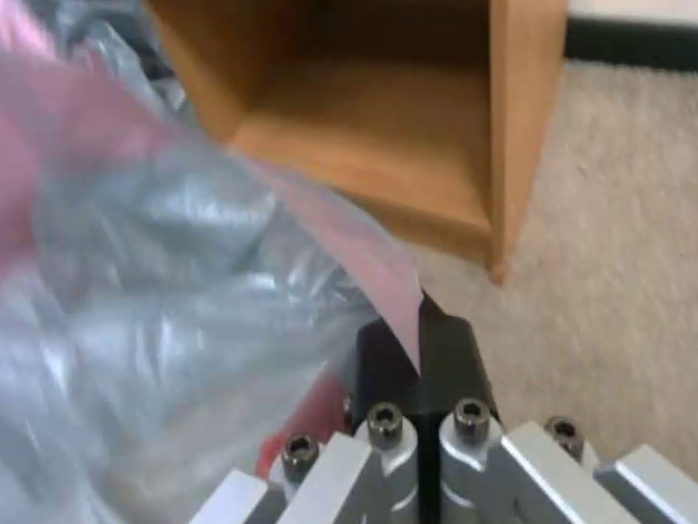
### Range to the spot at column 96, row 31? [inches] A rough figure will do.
29

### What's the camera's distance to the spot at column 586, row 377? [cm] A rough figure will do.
44

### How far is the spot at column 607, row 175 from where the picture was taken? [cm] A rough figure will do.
54

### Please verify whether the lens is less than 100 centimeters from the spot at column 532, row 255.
Yes.

